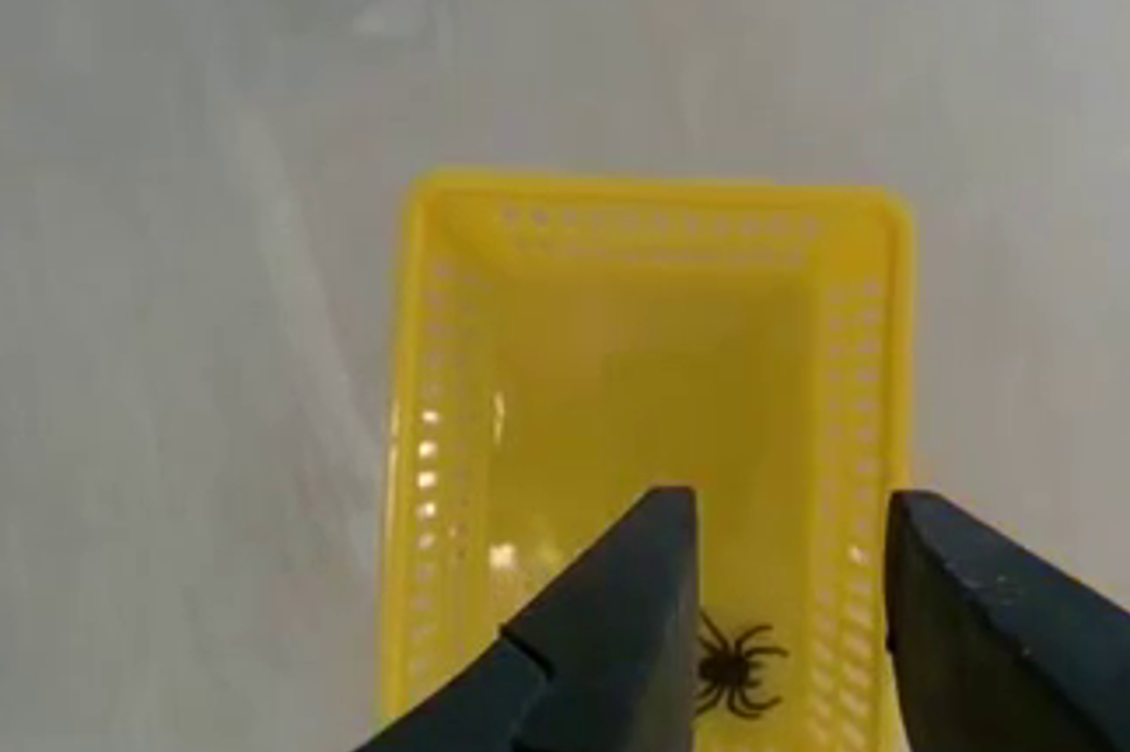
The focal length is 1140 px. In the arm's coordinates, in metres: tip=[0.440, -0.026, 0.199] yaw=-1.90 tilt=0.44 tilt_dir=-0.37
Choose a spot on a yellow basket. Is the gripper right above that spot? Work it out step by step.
Yellow basket: at (610, 396)
Going straight down, the gripper lands at: (742, 490)
Error right in the picture ≈ -0.035 m
Error up in the picture ≈ 0.024 m
Picture right, in the arm's axes = (cos(yaw), sin(yaw)) = (cos(-1.90), sin(-1.90)) = (-0.323, -0.946)
Picture up, in the arm's axes = (-sin(yaw), cos(yaw)) = (0.946, -0.323)
Move = error right × picture right + error up × picture up = -0.035 × (-0.323, -0.946) + 0.024 × (0.946, -0.323) = (0.034, 0.025) m
Target = tip + move = (0.440, -0.026) + (0.034, 0.025) = (0.474, -0.001) m
Distance to move = √(0.034² + 0.025²) = 0.042 m
Lined up (within 0.02 m)? 0.042 ≥ 0.02, so no
